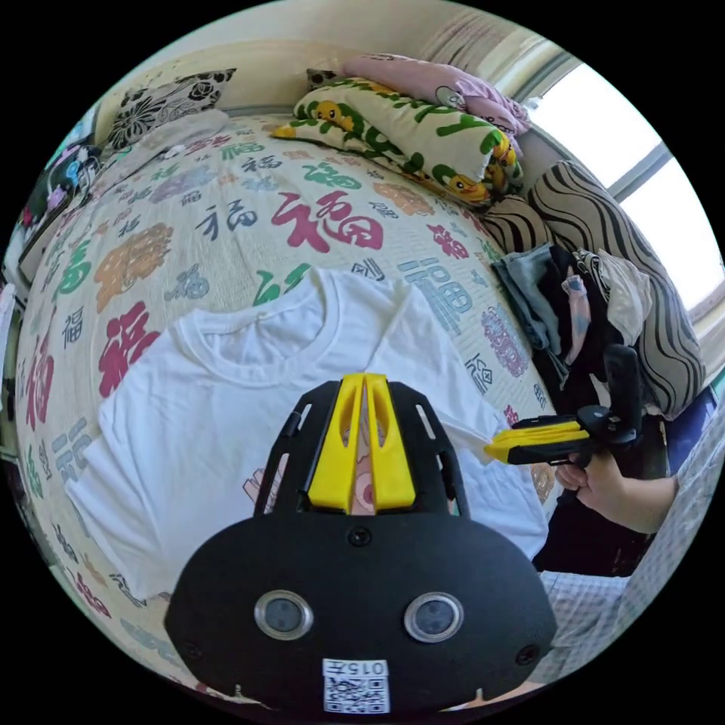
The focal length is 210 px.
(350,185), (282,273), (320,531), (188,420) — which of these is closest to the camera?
(320,531)

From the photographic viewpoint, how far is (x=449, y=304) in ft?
1.08

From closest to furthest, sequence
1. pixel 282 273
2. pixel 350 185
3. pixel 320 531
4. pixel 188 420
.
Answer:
1. pixel 320 531
2. pixel 188 420
3. pixel 282 273
4. pixel 350 185

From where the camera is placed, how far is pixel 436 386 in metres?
0.26

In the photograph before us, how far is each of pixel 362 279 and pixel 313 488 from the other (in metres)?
0.26

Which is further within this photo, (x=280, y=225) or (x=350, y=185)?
(x=350, y=185)

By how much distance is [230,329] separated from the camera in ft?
0.65

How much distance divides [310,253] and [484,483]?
40.8 centimetres

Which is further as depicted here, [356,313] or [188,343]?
[356,313]

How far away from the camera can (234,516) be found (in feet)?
0.48

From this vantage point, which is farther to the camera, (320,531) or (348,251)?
(348,251)

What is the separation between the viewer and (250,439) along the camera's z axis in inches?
6.96

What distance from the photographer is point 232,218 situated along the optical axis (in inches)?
9.47

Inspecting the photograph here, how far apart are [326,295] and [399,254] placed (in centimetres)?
17.5

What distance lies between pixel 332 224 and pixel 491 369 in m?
0.36

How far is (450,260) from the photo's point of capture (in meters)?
0.39

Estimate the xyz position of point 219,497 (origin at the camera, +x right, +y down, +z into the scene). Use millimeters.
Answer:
(-137, 118, 150)

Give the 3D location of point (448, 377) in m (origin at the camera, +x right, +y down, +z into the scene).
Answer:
(0.109, 0.008, 0.265)

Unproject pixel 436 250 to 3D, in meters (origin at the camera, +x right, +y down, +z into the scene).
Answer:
(0.147, -0.247, 0.381)

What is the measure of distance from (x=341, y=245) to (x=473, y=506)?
16.70 inches

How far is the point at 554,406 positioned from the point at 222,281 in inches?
27.44

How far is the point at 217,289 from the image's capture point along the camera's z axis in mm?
209

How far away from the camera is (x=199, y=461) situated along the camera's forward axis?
0.506 ft
